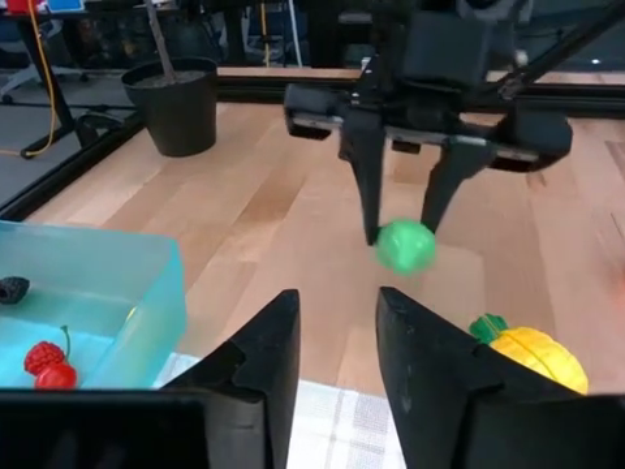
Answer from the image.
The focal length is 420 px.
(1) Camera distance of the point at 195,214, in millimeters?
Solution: It's roughly 445 mm from the lens.
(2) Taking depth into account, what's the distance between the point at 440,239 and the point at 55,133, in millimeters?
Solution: Roughly 3115 mm in a straight line.
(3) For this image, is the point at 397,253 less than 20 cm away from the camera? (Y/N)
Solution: N
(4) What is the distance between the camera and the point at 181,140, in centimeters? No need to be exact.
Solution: 54 cm, roughly.
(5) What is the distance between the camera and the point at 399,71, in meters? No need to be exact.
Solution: It's about 0.25 m away.
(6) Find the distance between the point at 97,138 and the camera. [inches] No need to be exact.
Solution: Its depth is about 24 in.
